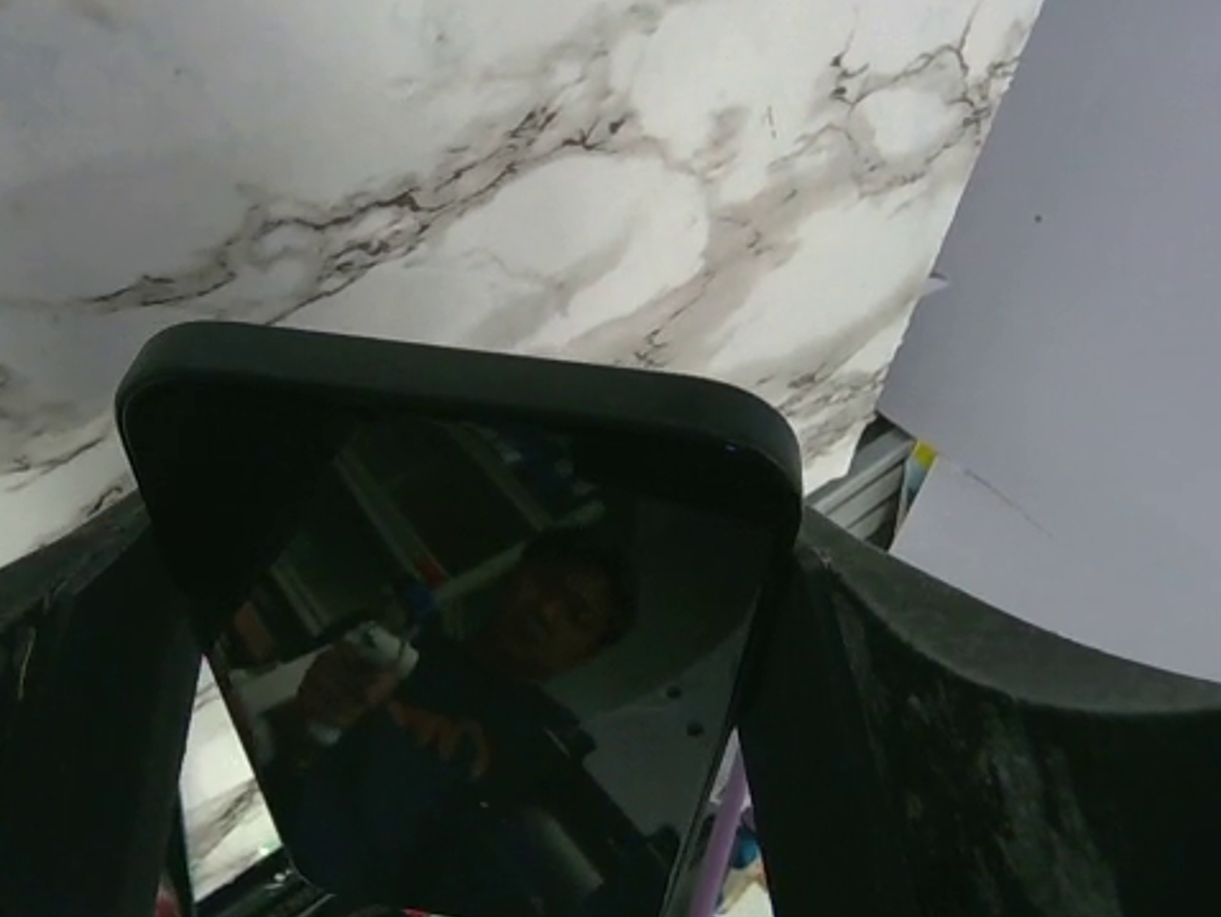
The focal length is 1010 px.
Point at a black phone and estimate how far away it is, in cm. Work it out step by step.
Pixel: (476, 578)
Edge pixels: (189, 606), (745, 670)
Size in pixels = √((745 - 189)² + (670 - 606)²) = 560 px
True size ≈ 6.8 cm
Distance from the camera = focal length · true size / size in pixels = 1010 · 6.8 / 560 = 12.3 cm
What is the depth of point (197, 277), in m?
0.151
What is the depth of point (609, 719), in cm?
12.7
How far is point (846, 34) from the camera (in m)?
0.219
